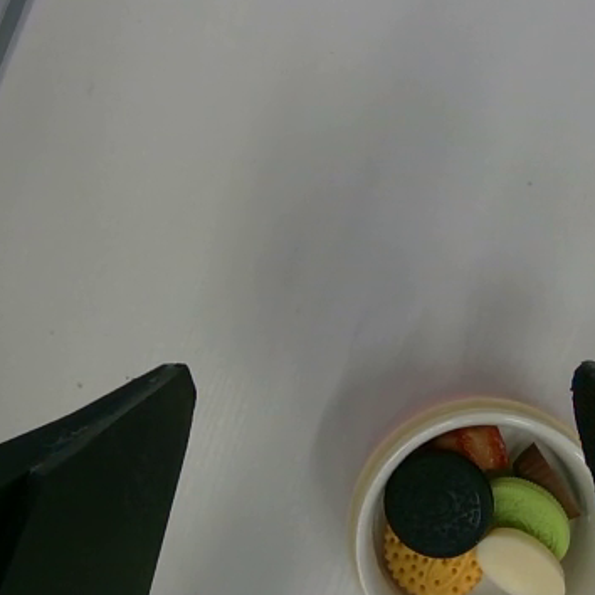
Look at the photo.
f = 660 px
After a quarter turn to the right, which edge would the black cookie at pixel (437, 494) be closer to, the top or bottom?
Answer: bottom
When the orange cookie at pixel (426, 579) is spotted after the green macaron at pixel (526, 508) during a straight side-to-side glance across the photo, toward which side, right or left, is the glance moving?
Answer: left
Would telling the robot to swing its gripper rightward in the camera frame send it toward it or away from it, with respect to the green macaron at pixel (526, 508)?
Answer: toward it
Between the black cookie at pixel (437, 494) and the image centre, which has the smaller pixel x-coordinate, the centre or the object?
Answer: the centre
